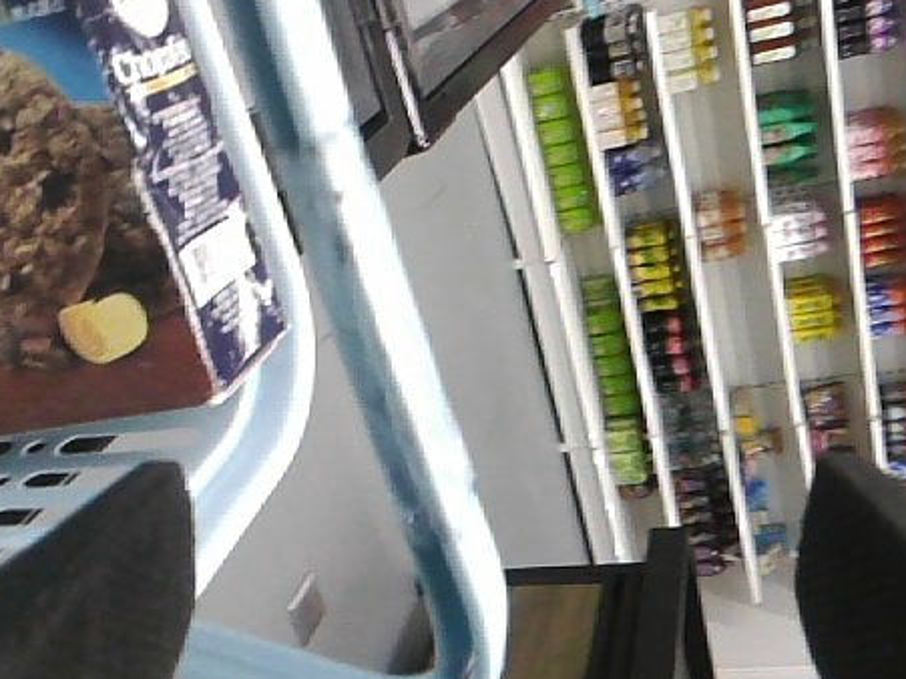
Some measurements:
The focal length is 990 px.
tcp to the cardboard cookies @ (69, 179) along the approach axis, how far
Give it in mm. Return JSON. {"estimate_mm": 134}
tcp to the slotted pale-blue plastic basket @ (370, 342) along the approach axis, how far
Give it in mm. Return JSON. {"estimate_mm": 31}
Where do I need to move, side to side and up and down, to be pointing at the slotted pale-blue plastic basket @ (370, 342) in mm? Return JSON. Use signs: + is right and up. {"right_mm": -19, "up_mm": 10}
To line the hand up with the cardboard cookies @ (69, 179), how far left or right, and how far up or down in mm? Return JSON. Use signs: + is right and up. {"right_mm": -103, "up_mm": 5}
